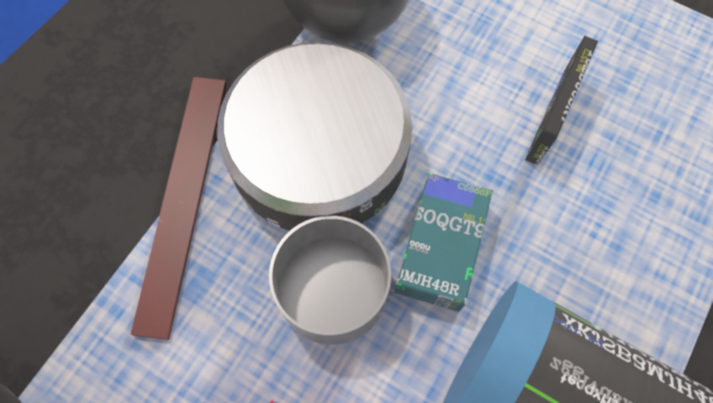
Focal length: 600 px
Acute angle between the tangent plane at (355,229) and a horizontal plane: 90 degrees
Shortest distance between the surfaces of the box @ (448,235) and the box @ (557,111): 1.2 in
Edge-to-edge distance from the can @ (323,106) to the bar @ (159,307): 0.4 in
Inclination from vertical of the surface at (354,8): 20 degrees
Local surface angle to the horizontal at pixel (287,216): 89 degrees
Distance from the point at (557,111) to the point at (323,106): 4.1 in
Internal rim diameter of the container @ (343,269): 1.8 in
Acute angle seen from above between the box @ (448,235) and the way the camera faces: 17 degrees
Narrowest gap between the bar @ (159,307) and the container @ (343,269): 1.7 in
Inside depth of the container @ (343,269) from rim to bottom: 1.0 in
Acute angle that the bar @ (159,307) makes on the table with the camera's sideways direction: 83 degrees
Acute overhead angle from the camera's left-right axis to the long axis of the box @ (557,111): 63 degrees
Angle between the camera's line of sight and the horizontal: 69 degrees
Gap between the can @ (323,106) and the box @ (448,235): 0.4 in
